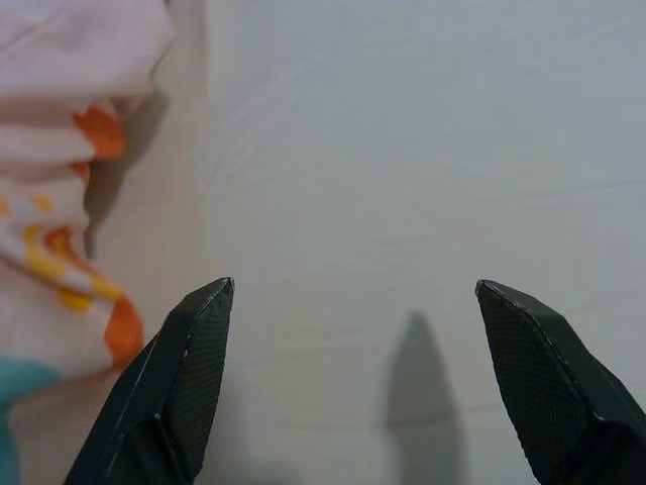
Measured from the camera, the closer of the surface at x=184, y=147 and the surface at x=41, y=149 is the surface at x=41, y=149.
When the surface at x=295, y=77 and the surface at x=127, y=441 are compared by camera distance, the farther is the surface at x=295, y=77.
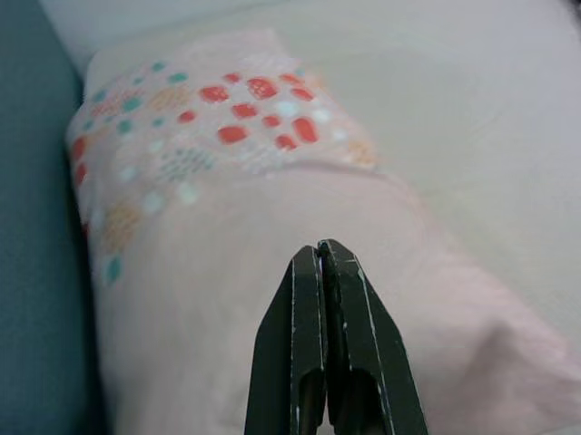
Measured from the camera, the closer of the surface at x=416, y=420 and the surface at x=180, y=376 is the surface at x=416, y=420.
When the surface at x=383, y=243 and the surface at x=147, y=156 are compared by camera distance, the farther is the surface at x=147, y=156.
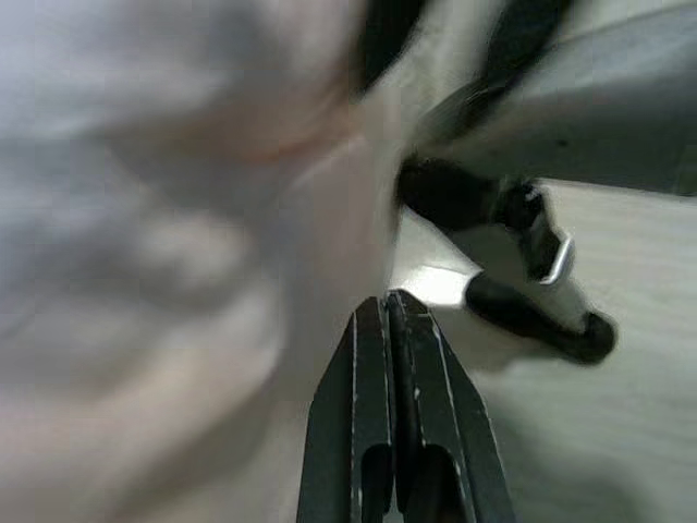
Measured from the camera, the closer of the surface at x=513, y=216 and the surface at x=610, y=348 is the surface at x=513, y=216.
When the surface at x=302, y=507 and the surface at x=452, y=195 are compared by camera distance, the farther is the surface at x=452, y=195.
